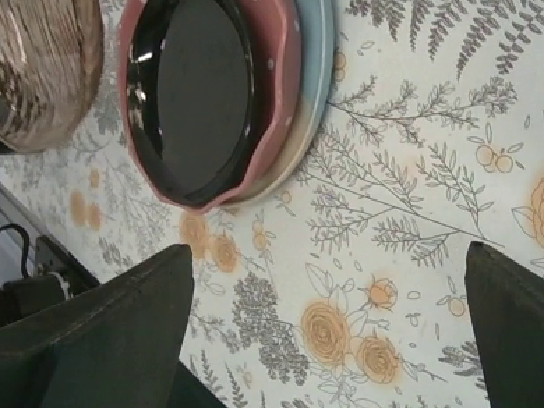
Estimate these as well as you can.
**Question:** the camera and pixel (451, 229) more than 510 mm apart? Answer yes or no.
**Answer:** No.

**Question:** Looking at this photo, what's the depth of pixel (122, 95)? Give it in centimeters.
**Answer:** Maybe 42.8 cm.

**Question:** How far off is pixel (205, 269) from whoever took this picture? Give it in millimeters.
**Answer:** Approximately 429 mm.

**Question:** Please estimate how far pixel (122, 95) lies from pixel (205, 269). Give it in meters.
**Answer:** It comes to 0.147 m.

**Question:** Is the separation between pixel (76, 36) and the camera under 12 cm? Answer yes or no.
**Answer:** No.

